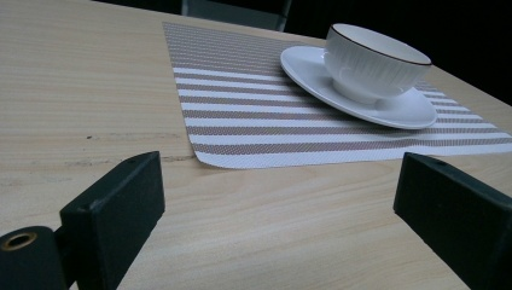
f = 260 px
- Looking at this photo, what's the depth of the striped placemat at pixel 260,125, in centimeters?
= 22.8
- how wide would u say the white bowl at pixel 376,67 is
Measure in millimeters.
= 98
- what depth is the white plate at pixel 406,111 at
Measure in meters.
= 0.310
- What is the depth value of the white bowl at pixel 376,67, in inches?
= 10.0
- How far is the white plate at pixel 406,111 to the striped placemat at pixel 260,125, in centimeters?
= 19.6
